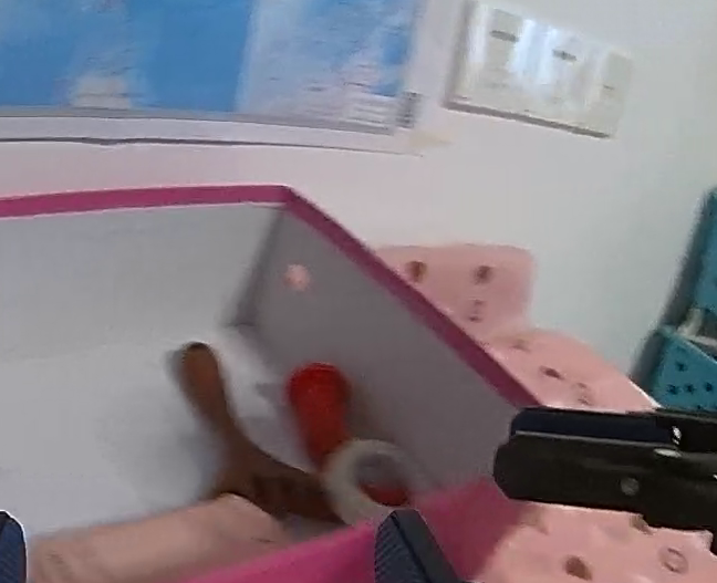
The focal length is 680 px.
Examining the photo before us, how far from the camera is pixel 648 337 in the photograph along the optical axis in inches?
38.44

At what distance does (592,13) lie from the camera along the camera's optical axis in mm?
566

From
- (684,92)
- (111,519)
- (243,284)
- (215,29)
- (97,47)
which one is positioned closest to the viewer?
(111,519)

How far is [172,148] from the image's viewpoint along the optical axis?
39.9 cm

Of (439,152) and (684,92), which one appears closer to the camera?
(439,152)

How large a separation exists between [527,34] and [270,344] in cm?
32.8

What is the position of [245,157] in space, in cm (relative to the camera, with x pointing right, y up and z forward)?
(-7.1, 8.7, 43.3)

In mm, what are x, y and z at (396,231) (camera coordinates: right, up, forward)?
(31, 48, 548)

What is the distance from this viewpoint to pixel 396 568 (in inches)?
4.14

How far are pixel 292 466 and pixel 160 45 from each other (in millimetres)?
247

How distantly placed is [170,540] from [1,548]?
158mm

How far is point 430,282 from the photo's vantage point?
1.835 ft

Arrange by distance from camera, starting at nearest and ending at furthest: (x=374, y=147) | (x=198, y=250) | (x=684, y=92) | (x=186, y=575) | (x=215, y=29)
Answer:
(x=186, y=575)
(x=215, y=29)
(x=198, y=250)
(x=374, y=147)
(x=684, y=92)

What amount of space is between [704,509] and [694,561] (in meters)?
0.31

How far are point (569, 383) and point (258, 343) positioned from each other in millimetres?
266

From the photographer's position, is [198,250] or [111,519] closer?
[111,519]

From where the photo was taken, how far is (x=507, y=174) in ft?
1.96

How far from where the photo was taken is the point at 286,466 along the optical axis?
32.9cm

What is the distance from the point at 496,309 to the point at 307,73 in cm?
29.2

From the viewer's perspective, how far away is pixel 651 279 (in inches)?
34.76

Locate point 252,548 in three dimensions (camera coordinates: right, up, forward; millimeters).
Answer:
(-40, -103, 258)

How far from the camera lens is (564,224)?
69.0 cm

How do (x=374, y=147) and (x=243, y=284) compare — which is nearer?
(x=243, y=284)
